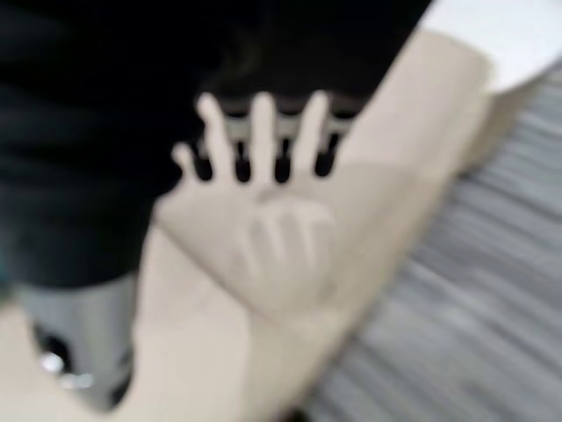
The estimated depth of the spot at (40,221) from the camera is 0.070 m.
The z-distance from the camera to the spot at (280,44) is 0.070 m.
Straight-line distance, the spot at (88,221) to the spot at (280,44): 0.067 m.
